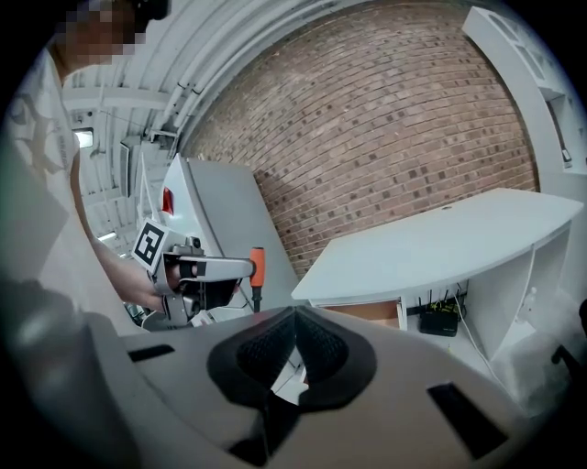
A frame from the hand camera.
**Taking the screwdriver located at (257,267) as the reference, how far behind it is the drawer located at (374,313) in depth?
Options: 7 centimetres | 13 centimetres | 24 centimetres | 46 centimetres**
24 centimetres

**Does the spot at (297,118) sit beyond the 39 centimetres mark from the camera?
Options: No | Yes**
Yes

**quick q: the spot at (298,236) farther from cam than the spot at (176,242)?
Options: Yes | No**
Yes

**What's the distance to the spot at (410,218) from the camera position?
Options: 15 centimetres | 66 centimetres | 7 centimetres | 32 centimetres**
66 centimetres

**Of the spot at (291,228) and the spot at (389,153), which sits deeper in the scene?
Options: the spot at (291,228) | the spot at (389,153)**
the spot at (291,228)

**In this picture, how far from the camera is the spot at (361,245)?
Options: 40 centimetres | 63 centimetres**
63 centimetres

